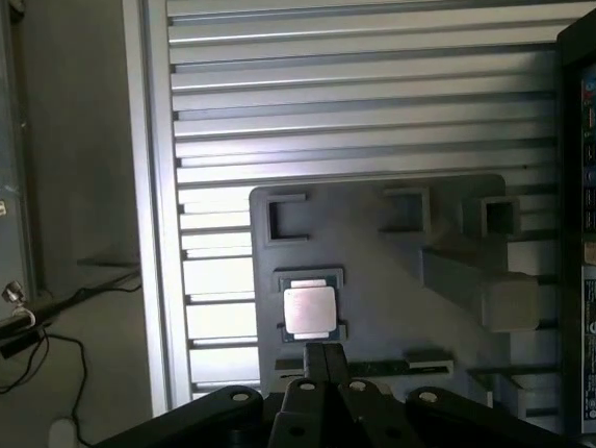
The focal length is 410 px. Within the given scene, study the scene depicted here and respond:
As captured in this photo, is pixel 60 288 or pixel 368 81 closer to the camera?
pixel 368 81

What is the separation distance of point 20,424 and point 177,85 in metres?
1.333

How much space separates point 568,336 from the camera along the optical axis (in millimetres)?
342

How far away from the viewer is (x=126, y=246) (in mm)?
1164

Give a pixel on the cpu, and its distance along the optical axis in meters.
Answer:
(308, 310), 0.331 meters

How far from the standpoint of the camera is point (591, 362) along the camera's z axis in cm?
33.4

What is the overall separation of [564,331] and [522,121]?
181mm

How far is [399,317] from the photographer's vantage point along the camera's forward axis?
0.348 m

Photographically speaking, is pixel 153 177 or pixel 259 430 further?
pixel 153 177

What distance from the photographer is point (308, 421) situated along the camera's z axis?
0.285 feet

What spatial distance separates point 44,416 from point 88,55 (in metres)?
1.067

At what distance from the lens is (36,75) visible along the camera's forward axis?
115.7 cm

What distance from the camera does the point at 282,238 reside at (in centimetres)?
32.3

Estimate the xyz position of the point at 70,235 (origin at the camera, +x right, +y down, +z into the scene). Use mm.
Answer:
(-658, 35, 1165)

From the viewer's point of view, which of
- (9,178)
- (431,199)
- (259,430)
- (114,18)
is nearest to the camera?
(259,430)

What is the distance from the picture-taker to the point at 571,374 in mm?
341

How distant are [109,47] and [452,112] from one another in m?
1.121

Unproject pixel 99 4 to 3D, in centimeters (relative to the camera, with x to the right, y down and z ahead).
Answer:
(-56.4, -62.2, 115.1)
